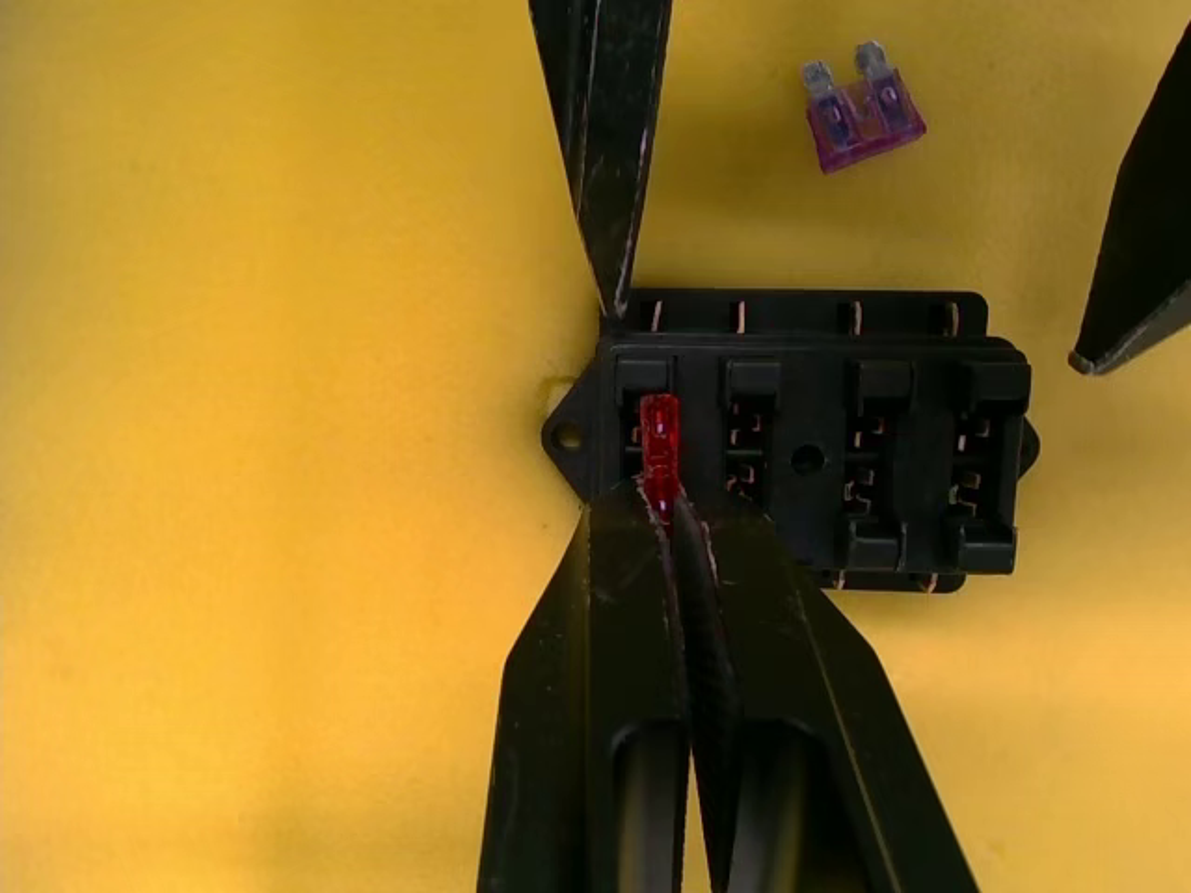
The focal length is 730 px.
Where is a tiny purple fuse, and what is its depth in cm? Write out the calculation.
Position in the image: (862, 119)
Edges: (809, 121), (903, 86)
Apparent size = √((903 - 809)² + (121 - 86)²) = 100 px
Physical size ≈ 1.7 cm
Depth = focal length · physical size / apparent size = 730 · 1.7 / 100 = 12.4 cm
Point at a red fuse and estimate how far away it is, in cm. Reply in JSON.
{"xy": [659, 408], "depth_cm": 10.9}
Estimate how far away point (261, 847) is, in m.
0.123
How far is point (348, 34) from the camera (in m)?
0.117
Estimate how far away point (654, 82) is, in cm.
7.9
